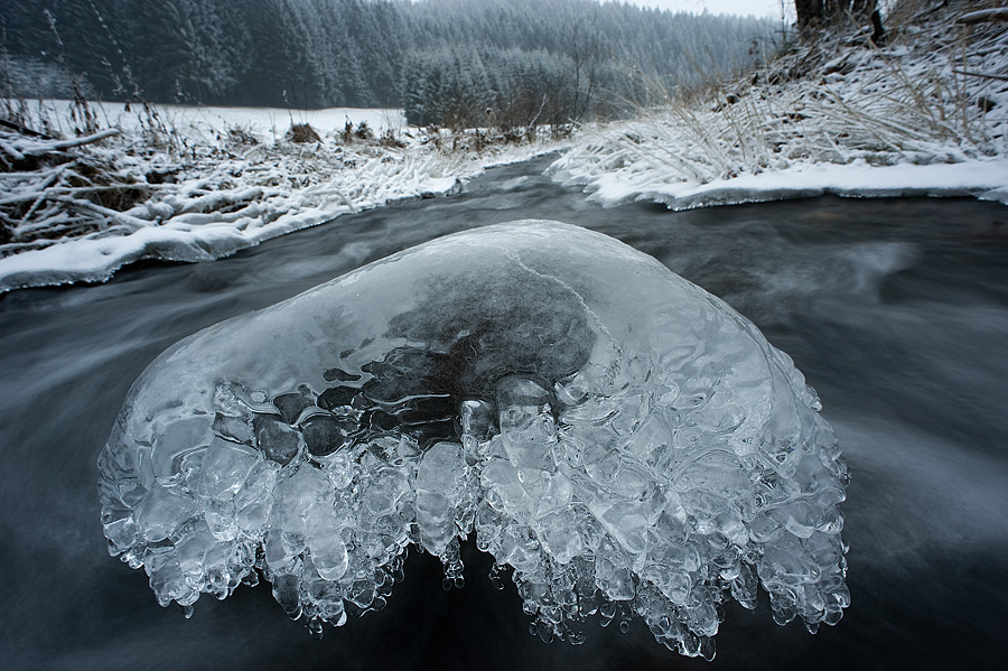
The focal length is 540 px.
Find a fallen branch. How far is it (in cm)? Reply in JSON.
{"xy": [70, 142], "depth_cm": 451.5}
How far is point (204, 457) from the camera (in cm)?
153.7
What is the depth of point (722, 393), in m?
1.507
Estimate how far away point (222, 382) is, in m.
1.587
